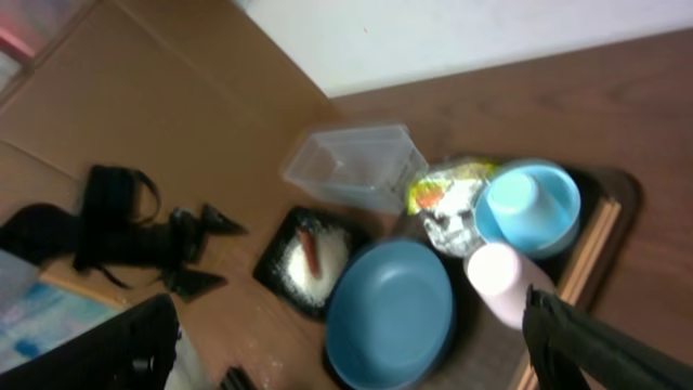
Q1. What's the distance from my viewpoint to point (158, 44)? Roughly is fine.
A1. 86 centimetres

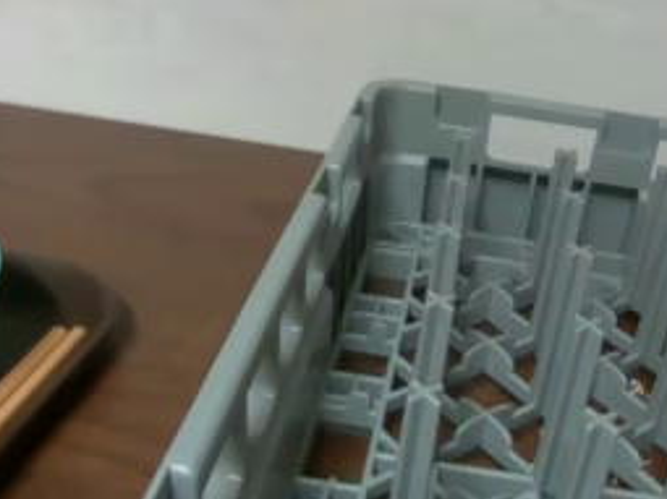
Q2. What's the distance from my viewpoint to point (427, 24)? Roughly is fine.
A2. 57 centimetres

